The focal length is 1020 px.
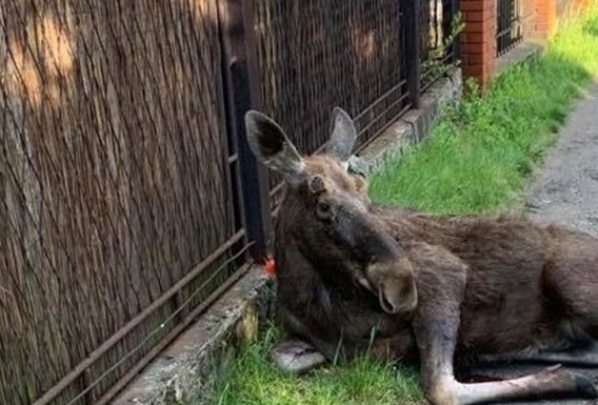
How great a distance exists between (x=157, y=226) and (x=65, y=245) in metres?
0.71

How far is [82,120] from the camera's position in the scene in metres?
3.81

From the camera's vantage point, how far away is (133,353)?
164 inches

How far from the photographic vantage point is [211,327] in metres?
4.57

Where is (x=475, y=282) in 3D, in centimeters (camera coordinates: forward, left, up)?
(487, -84, -38)

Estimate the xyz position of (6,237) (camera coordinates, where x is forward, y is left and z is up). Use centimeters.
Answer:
(338, 96, -11)

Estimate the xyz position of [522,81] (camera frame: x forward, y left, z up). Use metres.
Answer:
(10.22, -2.24, 1.21)

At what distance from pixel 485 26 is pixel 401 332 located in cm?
556

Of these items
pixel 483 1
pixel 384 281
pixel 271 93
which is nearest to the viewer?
pixel 384 281

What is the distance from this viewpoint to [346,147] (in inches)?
196

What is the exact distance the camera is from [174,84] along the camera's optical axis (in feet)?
14.7

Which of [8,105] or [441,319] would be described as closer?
[8,105]

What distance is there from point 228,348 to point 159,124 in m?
1.07

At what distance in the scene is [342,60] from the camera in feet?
23.0

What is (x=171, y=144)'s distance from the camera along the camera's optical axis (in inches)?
176

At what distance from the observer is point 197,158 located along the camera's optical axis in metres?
4.74

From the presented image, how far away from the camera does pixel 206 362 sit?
14.5 feet

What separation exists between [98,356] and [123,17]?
134cm

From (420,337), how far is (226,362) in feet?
2.90

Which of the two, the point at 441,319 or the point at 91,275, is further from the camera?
the point at 441,319

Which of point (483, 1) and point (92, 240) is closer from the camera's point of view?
point (92, 240)

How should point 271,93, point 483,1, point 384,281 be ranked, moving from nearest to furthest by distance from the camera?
point 384,281, point 271,93, point 483,1

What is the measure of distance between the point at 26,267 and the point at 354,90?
410cm
